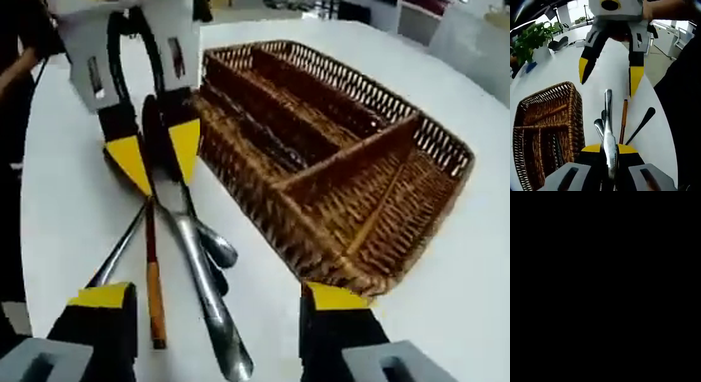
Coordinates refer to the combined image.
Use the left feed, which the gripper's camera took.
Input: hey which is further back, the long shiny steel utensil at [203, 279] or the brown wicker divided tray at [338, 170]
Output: The brown wicker divided tray
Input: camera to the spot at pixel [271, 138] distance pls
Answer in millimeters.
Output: ~278 millimeters
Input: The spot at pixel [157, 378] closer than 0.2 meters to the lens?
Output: Yes
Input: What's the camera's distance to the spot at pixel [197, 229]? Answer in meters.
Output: ~0.189 meters
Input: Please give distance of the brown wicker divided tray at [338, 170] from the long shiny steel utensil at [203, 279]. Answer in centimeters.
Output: ~13.9 centimeters
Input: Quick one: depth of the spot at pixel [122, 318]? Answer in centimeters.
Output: ~7.4 centimeters
